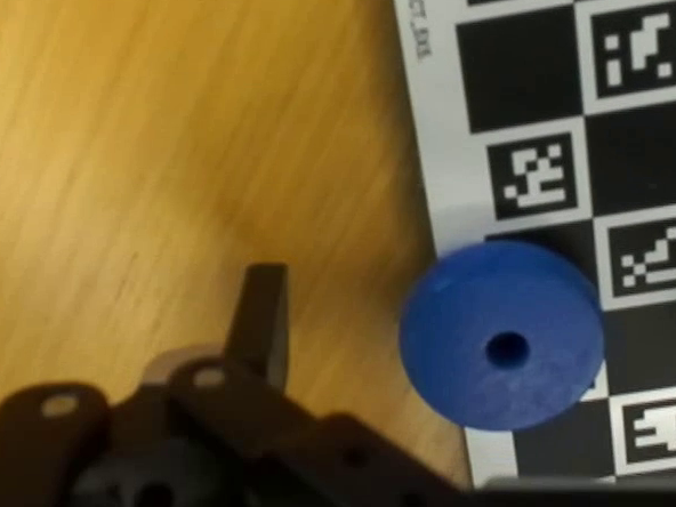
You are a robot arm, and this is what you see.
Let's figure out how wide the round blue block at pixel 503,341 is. Probably around 3.7 cm.
